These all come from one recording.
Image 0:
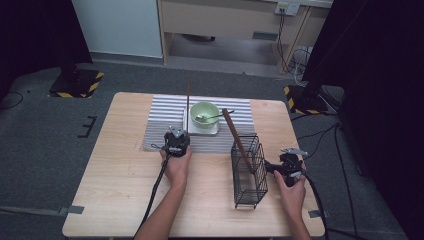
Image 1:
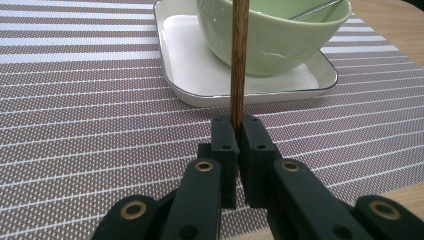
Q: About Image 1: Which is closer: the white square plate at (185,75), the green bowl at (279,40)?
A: The closer one is the green bowl.
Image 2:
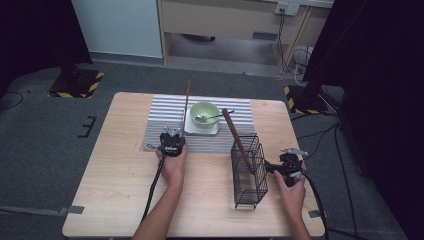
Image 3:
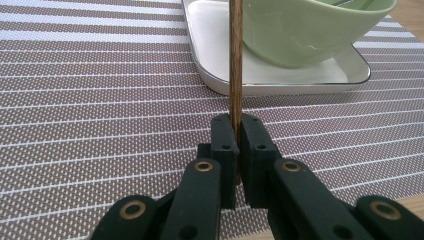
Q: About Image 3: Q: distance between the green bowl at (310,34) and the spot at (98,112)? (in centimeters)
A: My estimate is 14.3 cm.
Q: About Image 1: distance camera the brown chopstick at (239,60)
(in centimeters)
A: The camera is 9.0 cm from the brown chopstick at (239,60).
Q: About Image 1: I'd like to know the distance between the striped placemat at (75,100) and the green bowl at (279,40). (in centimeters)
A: ~14.7 cm
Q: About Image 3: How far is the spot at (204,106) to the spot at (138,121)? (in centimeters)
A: It comes to 4.5 cm.
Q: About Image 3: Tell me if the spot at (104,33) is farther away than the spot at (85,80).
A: yes
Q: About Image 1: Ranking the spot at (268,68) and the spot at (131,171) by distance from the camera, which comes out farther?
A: The spot at (268,68) is deeper.
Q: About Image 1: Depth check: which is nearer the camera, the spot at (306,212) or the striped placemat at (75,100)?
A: That would be the spot at (306,212).
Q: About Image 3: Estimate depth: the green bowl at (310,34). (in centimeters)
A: Around 13.9 cm.
